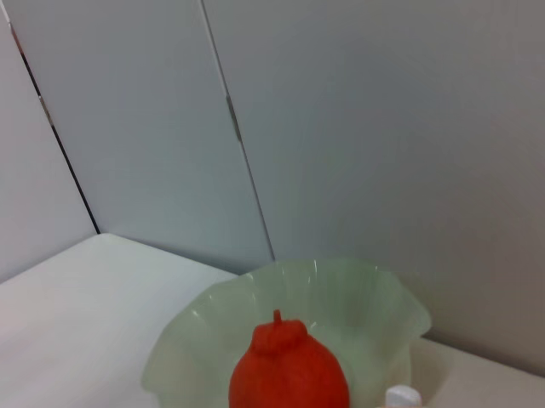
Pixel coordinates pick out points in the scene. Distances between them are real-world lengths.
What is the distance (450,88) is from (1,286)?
2.209 ft

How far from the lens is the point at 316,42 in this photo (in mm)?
398

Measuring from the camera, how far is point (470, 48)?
1.057ft

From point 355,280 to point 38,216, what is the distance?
54.0cm

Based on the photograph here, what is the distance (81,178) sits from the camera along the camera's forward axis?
0.802m

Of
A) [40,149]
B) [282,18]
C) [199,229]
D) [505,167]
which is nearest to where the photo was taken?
[505,167]

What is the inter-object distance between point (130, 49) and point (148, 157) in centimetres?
13.6

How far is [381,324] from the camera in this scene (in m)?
0.421

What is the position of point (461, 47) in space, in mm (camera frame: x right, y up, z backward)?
(115, 99, -325)

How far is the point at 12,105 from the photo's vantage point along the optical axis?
73.2 centimetres

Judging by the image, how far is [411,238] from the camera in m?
0.421

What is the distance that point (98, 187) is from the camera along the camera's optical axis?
777 millimetres

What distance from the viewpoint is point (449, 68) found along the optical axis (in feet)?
1.106

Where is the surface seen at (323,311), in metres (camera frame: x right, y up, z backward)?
(0.041, -0.098, -0.475)

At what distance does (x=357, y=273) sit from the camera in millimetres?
456

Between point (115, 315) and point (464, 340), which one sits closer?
point (464, 340)

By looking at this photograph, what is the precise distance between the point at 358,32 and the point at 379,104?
0.054m

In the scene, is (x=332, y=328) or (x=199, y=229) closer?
(x=332, y=328)

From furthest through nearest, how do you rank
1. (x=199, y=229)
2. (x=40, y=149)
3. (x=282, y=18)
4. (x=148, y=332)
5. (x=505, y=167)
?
(x=40, y=149) > (x=199, y=229) > (x=148, y=332) > (x=282, y=18) > (x=505, y=167)

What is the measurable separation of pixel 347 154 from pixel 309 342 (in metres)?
0.156

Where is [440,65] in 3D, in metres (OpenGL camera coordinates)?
(0.106, 0.092, -0.340)

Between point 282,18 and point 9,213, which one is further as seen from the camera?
point 9,213

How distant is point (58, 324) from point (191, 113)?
0.292 metres
